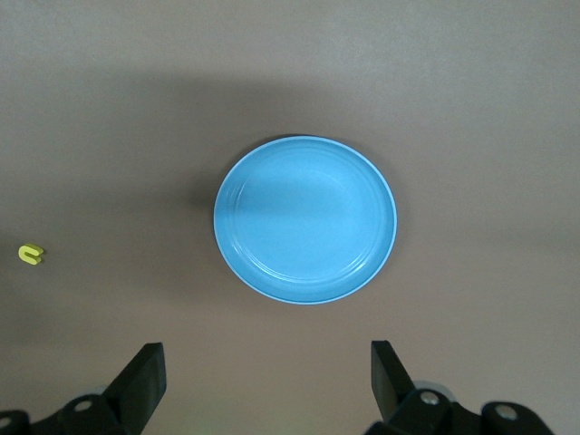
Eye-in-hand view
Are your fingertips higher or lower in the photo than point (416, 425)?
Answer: higher
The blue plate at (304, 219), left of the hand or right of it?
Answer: right
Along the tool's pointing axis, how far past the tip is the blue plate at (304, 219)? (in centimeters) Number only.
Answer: 23.6
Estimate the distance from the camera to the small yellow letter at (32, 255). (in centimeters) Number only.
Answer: 43.8
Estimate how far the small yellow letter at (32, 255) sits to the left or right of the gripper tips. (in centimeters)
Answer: left by 31.4
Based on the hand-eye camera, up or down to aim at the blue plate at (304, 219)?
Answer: up
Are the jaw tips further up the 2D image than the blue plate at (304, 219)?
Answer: no
